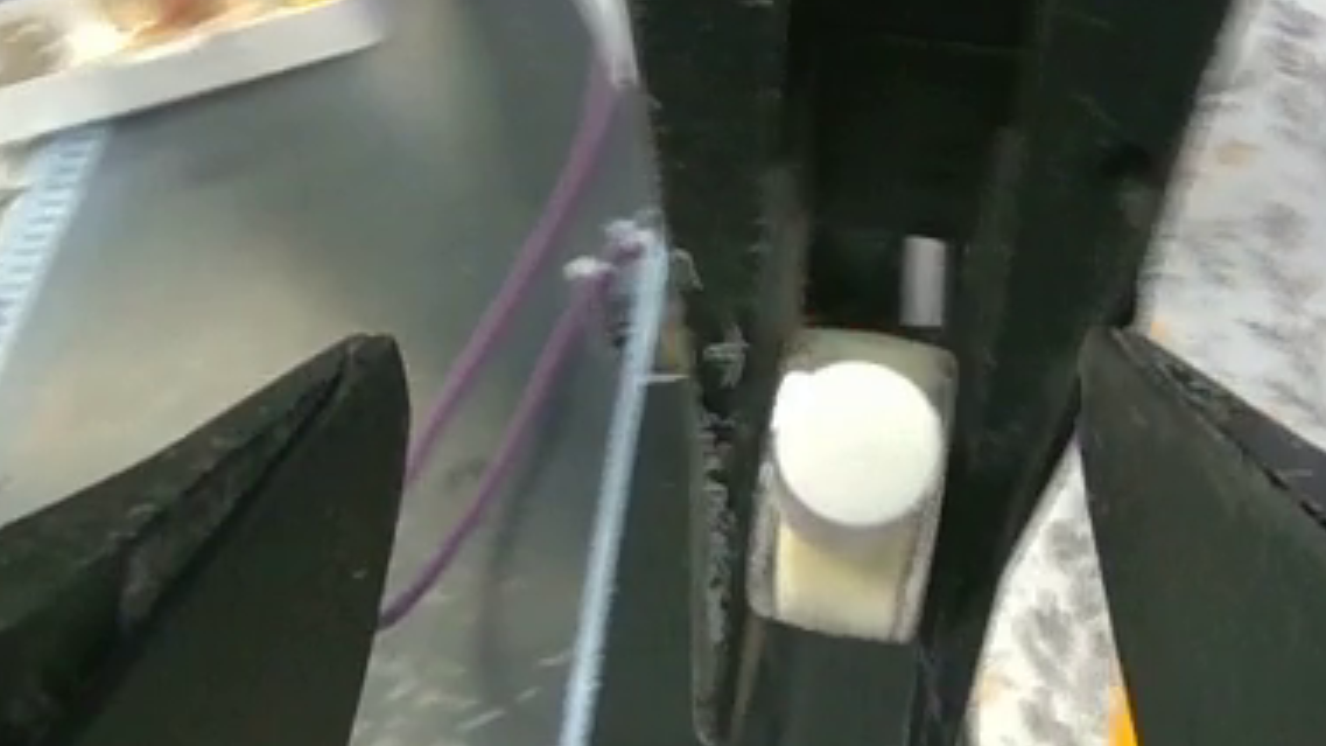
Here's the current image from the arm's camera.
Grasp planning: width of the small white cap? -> 1.6 cm
